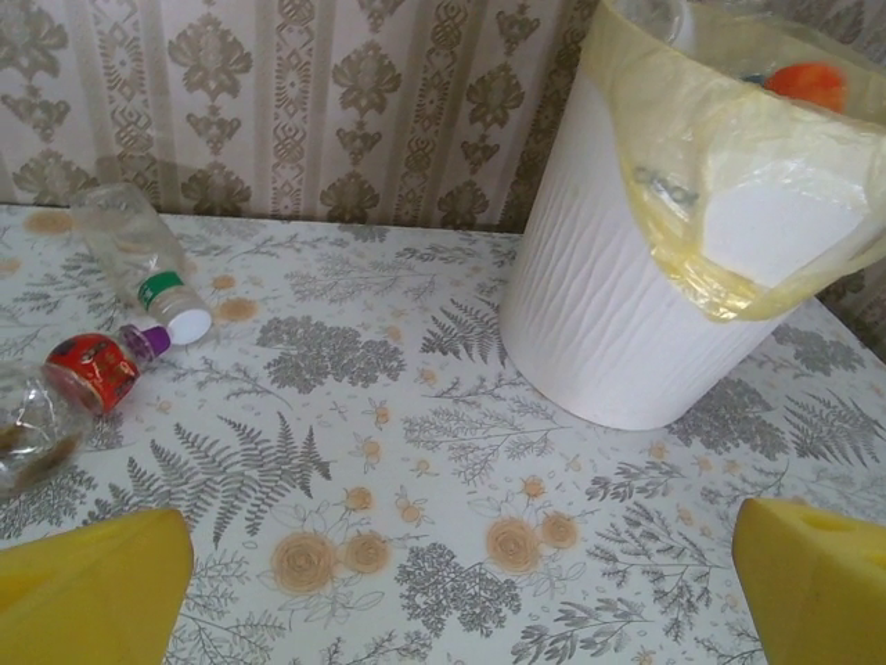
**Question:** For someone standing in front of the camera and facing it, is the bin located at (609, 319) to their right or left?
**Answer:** left

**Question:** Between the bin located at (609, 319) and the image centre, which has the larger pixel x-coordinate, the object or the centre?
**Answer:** the object

